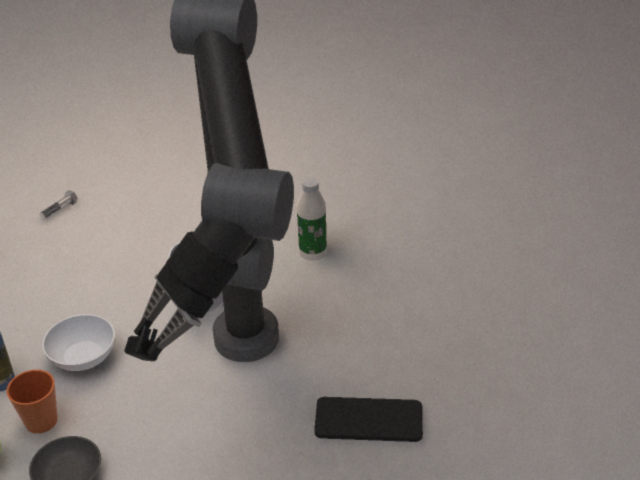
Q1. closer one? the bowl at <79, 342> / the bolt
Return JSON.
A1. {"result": "bowl"}

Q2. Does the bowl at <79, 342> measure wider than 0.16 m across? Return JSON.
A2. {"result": false}

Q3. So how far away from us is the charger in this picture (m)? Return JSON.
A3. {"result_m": 1.15}

